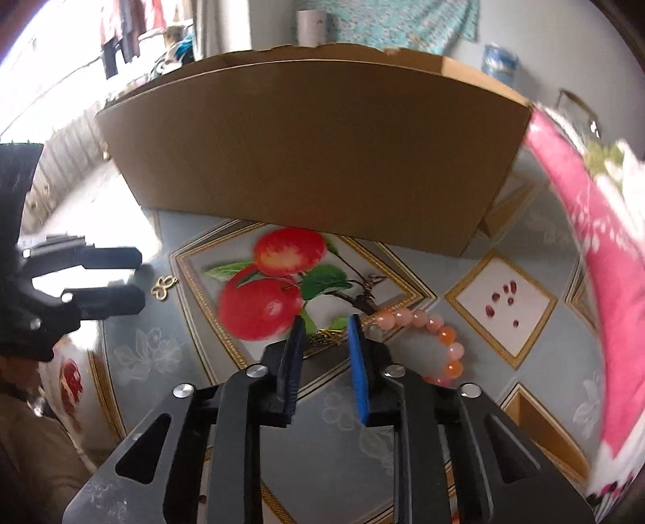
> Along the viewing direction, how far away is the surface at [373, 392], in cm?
The depth is 7.1 cm.
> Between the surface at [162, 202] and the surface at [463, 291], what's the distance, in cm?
It's about 23.9 cm.
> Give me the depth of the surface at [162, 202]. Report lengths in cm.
It's 17.4 cm away.
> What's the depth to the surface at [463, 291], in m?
The depth is 0.134 m.
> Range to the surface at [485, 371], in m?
It's about 0.103 m away.
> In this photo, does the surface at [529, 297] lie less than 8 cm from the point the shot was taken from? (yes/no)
no
